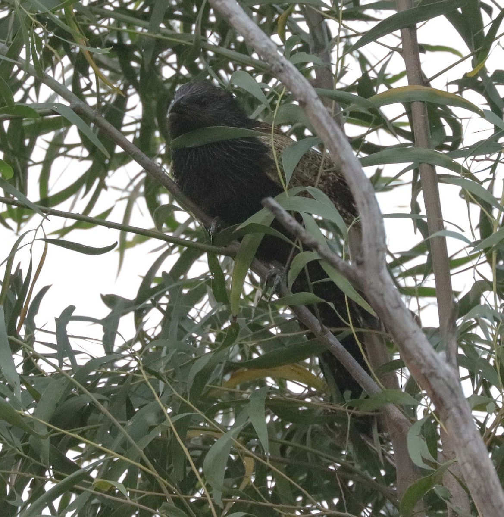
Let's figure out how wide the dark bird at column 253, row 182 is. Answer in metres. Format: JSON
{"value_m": 0.14}
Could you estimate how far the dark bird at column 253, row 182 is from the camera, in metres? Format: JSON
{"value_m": 1.18}
